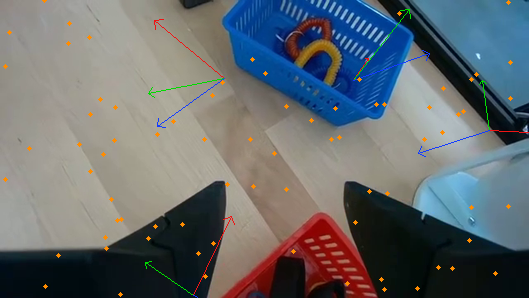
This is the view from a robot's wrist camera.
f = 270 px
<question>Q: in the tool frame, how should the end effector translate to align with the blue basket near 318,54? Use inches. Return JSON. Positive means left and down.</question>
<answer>{"left_in": -1.7, "down_in": -1.9}</answer>
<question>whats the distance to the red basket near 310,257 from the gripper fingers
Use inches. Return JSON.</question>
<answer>{"result_in": 5.5}</answer>
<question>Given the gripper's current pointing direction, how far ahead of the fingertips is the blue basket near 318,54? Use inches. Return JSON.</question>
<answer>{"result_in": 7.5}</answer>
